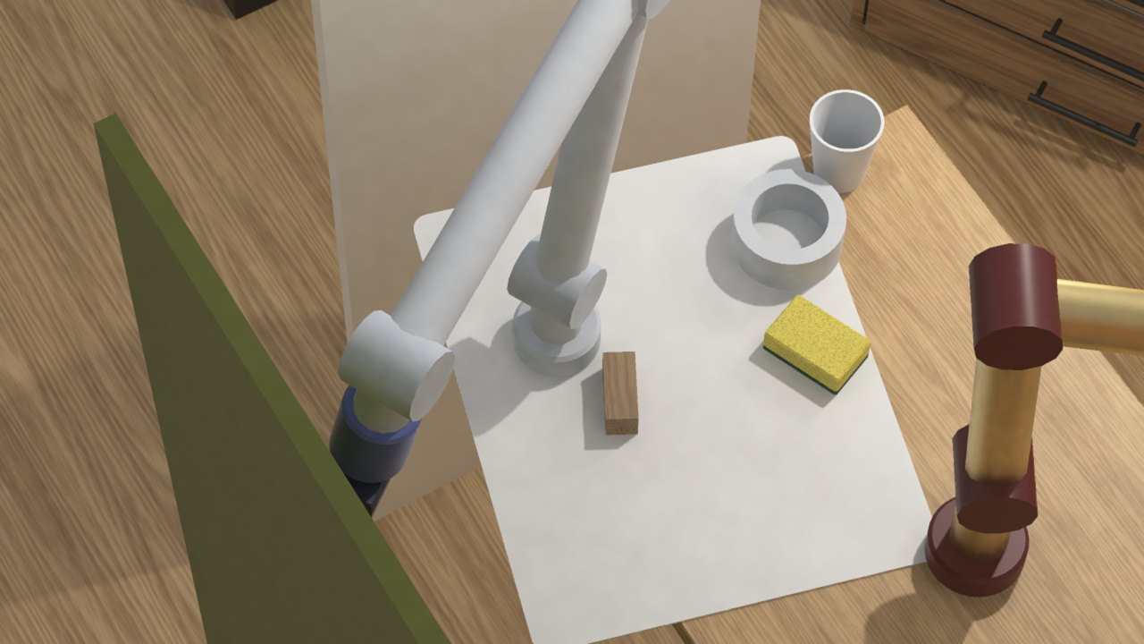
Please tell me the depth of the block near (620, 393) as seen from the camera. A rough figure will do.
3.0 m
Depth reading at the cup near (845, 137)? A rough figure will do.
3.2 m
Taking depth into account, what's the distance between the block near (620, 393) and the sponge near (816, 344)? A rough figure will do.
0.2 m
Say whether the spot at pixel (296, 546) sits closer to the lens than the sponge near (816, 344) does. Return a boolean.
true
I want to know how far the cup near (845, 137) is from the spot at pixel (46, 321). A rough figure will do.
1.4 m
Can you tell how far the spot at pixel (955, 520) is from the camera? A rough figure will do.
2.9 m
How far off is the spot at pixel (955, 520) from the spot at pixel (693, 146)? A rough figure will do.
0.9 m
